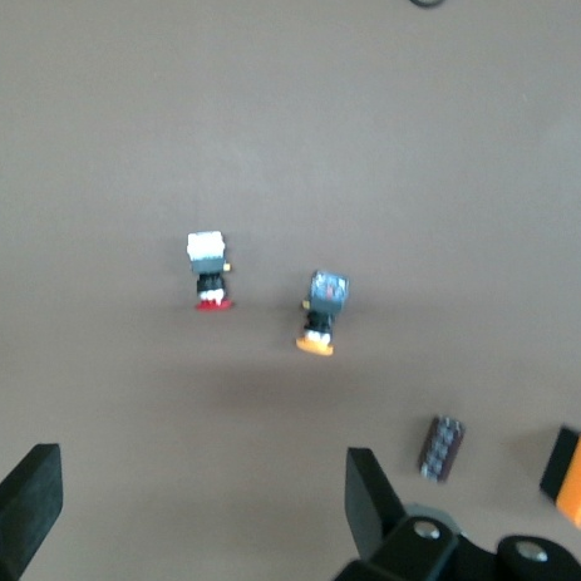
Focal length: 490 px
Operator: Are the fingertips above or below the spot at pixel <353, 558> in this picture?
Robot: Above.
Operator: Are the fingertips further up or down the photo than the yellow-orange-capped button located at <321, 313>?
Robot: Down.
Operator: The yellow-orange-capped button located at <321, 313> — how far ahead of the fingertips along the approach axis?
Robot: About 32.5 cm.
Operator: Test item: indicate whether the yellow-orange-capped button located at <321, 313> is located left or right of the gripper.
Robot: Right.
